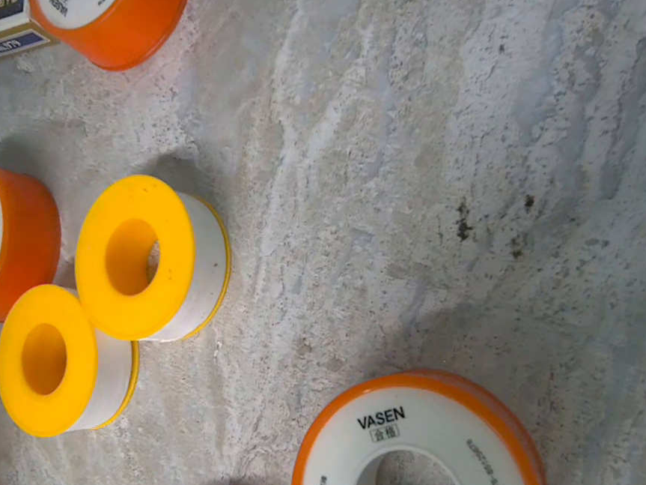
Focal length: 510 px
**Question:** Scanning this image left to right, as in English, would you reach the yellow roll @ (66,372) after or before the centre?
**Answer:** Before

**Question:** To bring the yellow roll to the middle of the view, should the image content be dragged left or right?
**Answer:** Right

